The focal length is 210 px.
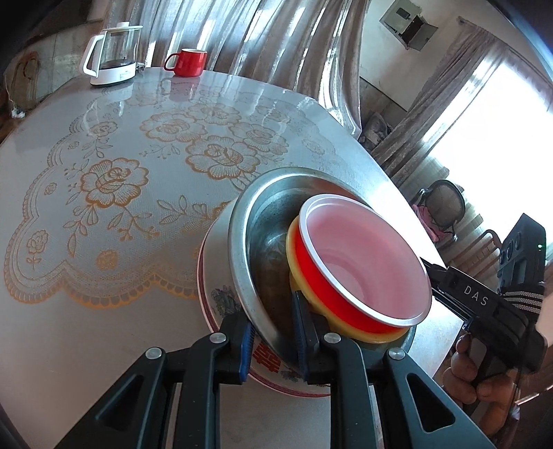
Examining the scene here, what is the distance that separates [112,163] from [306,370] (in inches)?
11.39

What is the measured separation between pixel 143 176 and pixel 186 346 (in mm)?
190

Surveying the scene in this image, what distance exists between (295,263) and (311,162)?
30.9 centimetres

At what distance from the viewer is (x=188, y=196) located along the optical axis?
21.7cm

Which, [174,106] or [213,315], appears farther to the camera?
[174,106]

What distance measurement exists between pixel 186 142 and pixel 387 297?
1.034 ft

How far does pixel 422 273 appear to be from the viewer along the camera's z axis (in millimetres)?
146

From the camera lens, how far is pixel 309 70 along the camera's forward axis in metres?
1.265

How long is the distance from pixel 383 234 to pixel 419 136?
237.6cm

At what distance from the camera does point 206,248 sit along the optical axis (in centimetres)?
14.4

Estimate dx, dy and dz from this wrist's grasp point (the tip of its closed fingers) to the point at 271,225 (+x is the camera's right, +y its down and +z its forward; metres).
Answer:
(-0.002, -0.046, 0.025)

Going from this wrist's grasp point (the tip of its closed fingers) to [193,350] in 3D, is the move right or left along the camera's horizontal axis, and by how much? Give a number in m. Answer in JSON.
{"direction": "left", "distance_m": 0.030}

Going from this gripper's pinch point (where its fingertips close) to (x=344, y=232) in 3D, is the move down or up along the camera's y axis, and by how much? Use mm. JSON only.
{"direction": "up", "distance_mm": 42}

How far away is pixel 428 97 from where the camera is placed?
142.4 centimetres

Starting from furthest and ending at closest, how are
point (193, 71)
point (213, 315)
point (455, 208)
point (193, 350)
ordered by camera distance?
point (455, 208)
point (193, 71)
point (213, 315)
point (193, 350)

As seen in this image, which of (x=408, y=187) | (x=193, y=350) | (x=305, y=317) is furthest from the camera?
(x=408, y=187)

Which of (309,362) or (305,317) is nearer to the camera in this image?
(309,362)

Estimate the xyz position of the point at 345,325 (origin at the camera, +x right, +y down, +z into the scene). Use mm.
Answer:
(35, 43, 97)

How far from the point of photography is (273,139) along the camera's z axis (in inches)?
14.52

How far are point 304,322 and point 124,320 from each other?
13.7cm

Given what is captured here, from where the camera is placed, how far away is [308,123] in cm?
50.7

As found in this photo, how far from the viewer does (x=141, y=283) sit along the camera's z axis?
0.148 metres

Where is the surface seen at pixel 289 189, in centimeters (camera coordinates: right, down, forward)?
(1.2, -4.1, 16.6)

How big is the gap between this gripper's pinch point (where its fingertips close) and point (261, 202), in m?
0.064

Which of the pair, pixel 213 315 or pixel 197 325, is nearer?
pixel 213 315

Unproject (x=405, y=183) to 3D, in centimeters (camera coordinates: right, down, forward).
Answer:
(148.6, -65.3, 202.3)

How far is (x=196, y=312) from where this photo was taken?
6.17 inches
